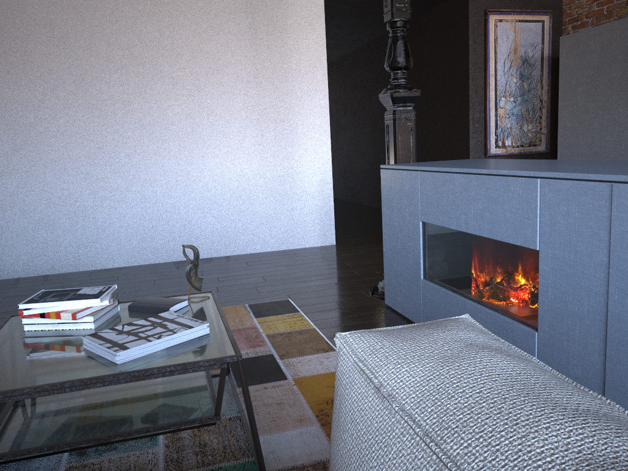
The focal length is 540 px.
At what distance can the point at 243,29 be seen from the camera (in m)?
4.85

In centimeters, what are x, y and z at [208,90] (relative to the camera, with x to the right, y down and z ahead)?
(-94, -132, 484)

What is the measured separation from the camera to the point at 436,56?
611 centimetres

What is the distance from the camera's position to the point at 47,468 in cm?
172

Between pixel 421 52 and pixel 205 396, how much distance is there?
5.65 m

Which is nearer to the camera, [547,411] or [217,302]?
[547,411]

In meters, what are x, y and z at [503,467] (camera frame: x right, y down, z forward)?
(0.19, 0.23, 0.54)

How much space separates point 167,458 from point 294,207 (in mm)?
3630

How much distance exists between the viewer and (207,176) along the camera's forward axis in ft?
16.2

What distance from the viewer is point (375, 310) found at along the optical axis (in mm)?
3197

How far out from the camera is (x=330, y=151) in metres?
5.23

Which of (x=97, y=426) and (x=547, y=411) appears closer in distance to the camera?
(x=547, y=411)

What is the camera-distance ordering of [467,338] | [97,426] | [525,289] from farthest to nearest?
[525,289] > [97,426] > [467,338]

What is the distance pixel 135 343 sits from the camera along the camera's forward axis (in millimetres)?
1547

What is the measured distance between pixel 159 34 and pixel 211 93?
0.65m

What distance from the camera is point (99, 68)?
4.57m

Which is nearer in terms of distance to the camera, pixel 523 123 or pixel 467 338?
pixel 467 338

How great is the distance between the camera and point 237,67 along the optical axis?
4880 mm

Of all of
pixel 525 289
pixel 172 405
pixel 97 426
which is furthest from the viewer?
pixel 525 289

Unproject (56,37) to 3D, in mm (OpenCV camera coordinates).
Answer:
(-2110, -1652, 4450)

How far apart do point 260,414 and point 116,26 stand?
12.6 ft

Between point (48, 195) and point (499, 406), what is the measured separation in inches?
186

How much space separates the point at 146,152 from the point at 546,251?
12.4 feet
